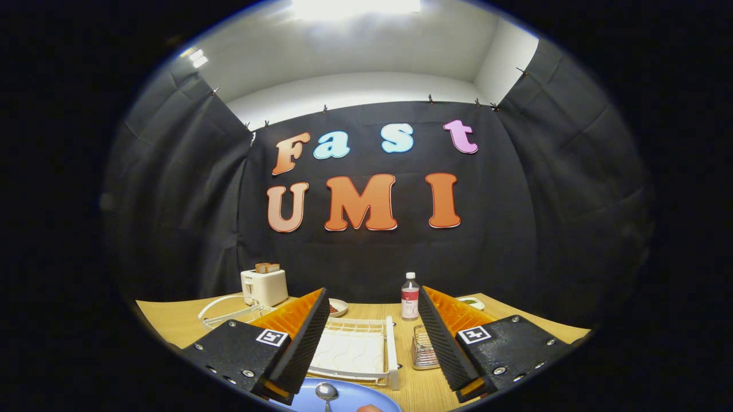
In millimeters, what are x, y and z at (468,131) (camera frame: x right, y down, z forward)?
(573, -555, 907)

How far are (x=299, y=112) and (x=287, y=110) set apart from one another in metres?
0.153

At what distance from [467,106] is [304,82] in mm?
1469

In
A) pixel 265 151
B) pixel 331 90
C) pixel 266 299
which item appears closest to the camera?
pixel 266 299

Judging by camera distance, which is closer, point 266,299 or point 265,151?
point 266,299

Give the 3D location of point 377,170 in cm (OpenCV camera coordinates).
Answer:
(2.5, -24.9, 92.0)

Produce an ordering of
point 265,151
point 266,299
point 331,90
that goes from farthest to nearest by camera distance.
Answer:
point 331,90, point 265,151, point 266,299

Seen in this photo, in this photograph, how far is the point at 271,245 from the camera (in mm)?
908

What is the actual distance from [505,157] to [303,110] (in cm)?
140.2

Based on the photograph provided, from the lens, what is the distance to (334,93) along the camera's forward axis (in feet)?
3.819

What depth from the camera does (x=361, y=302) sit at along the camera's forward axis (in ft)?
2.558

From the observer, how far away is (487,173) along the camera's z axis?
2.738 ft

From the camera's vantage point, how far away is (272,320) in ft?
0.262

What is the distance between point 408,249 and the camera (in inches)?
32.01

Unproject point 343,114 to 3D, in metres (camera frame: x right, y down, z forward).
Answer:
(-0.183, -0.735, 1.051)

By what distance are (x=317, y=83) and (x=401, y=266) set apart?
1.776m

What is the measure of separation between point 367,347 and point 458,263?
0.604 meters

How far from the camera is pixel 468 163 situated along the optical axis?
86.6cm

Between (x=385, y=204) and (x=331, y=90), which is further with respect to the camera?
(x=331, y=90)

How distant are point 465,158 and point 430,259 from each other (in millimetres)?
629

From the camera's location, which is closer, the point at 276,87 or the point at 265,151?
the point at 265,151

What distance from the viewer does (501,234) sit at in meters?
0.745

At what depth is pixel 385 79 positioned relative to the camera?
1.183 metres
